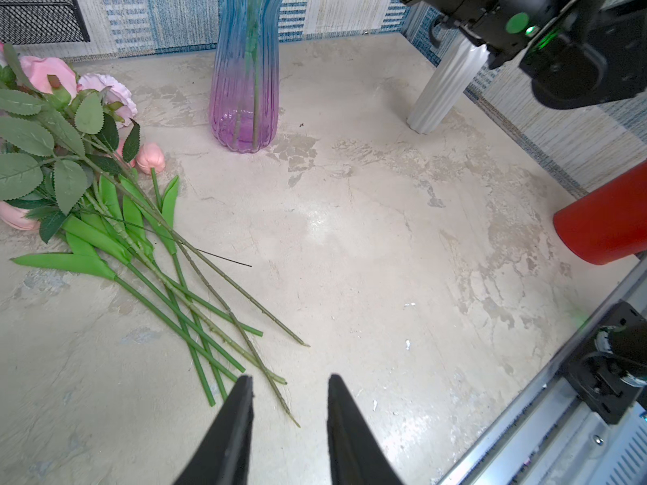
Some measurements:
### So is the pink flower at column 39, row 68 left of the fingers, or right of them?
A) right
B) left
B) left

### So is the large leaf at column 7, row 174 left of the fingers, or right of them?
A) left
B) right
A) left

### So is the stem at column 142, row 298 left of the fingers, or right of them?
A) left
B) right
A) left

### Robot self-check: advance 40 cm in gripper direction; still short of the pink flower at column 39, row 68?
A) Yes
B) No
B) No

